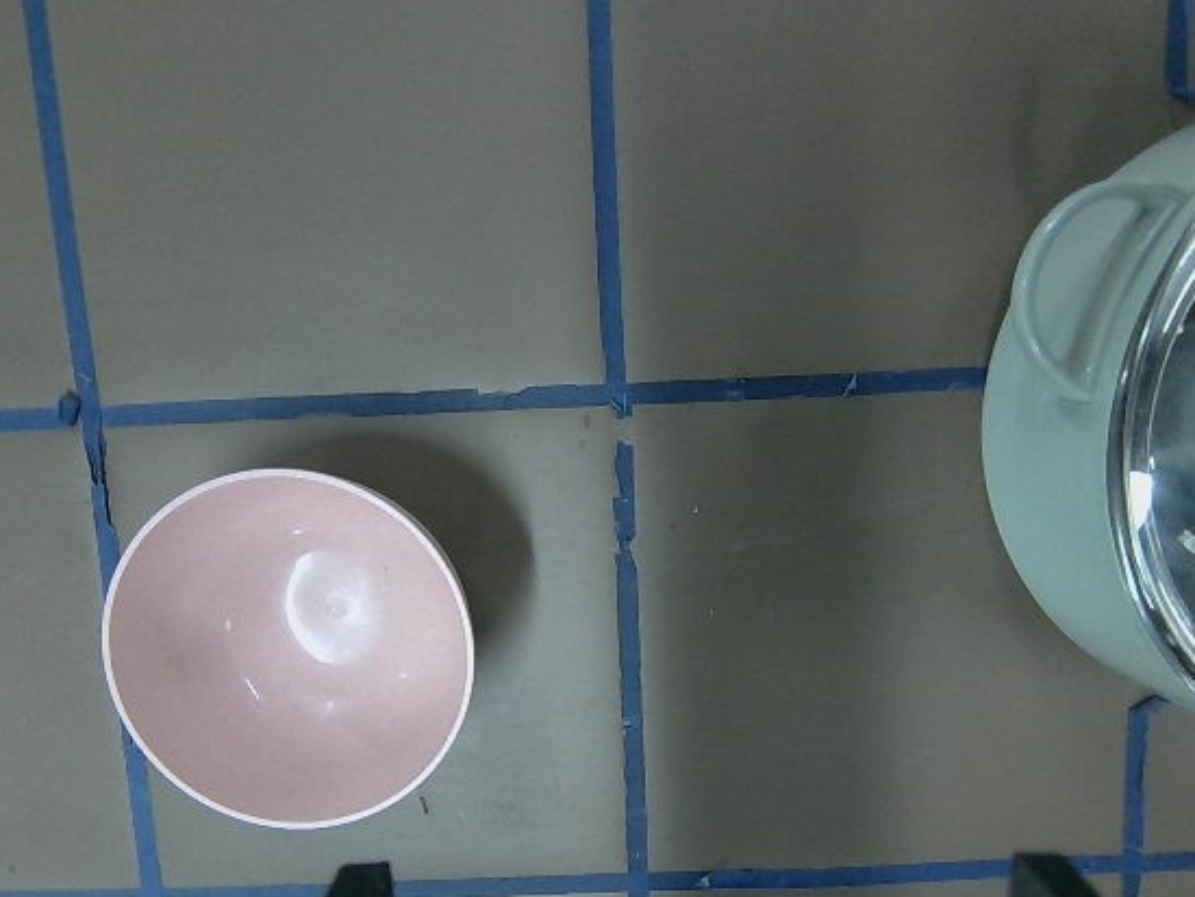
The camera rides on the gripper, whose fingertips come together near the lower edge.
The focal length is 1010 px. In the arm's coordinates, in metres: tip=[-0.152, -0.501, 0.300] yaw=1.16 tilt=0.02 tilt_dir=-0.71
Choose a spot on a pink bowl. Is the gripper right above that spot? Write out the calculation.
Pink bowl: at (290, 650)
Going straight down, the gripper lands at: (651, 563)
Gap right in the image ≈ -0.166 m
Gap up in the image ≈ -0.035 m
Image right, in the arm's axes = (cos(yaw), sin(yaw)) = (cos(1.16), sin(1.16)) = (0.399, 0.917)
Image up, in the arm's axes = (-sin(yaw), cos(yaw)) = (-0.917, 0.399)
Move = gap right × image right + gap up × image up = -0.166 × (0.399, 0.917) + (-0.035) × (-0.917, 0.399) = (-0.034, -0.166) m
Goal = tip + move = (-0.152, -0.501) + (-0.034, -0.166) = (-0.186, -0.667) m
Length of the move = √((-0.034)² + (-0.166)²) = 0.169 m
Lined up (within 0.02 m)? 0.169 ≥ 0.02, so no
